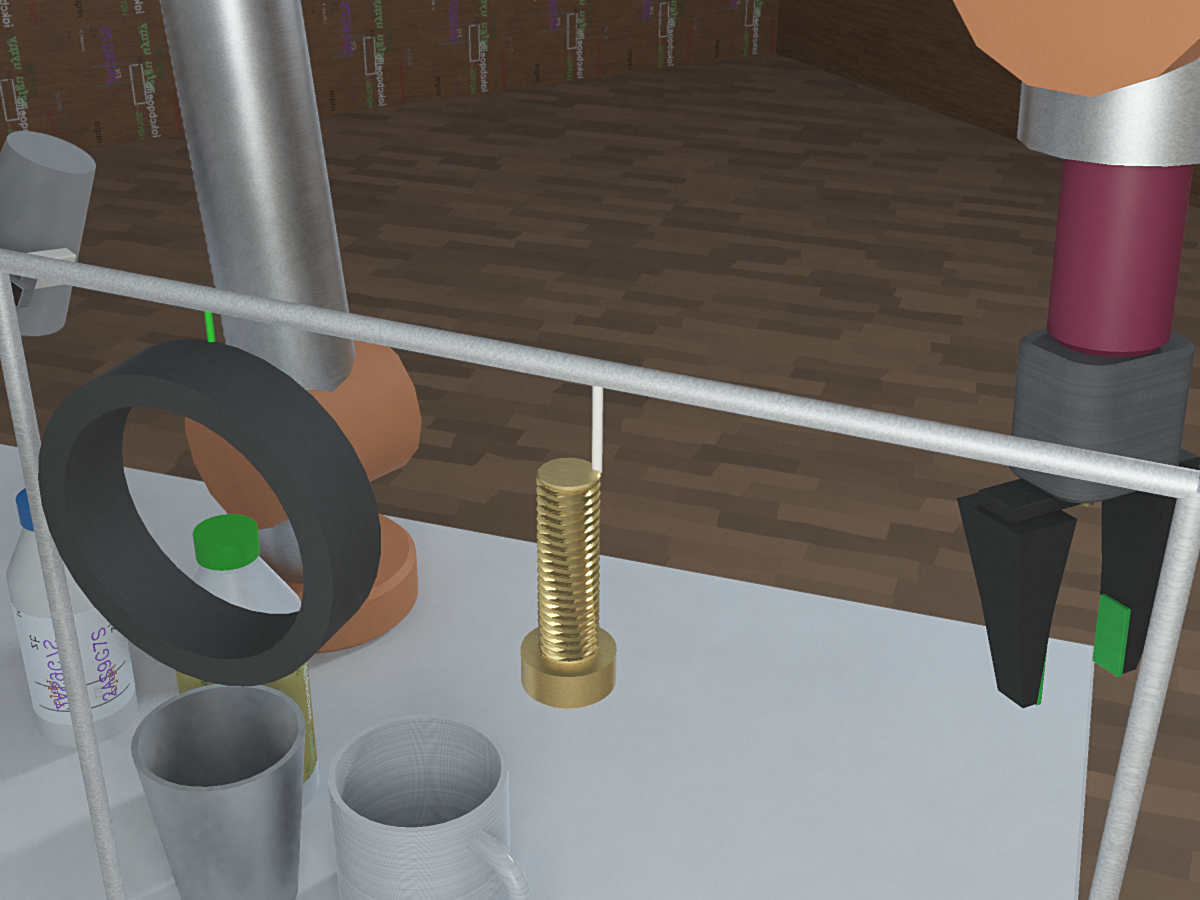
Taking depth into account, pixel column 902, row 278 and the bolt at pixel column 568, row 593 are 282 centimetres apart.
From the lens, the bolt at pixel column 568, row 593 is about 37 centimetres away.
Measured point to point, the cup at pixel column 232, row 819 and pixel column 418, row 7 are 372 centimetres apart.
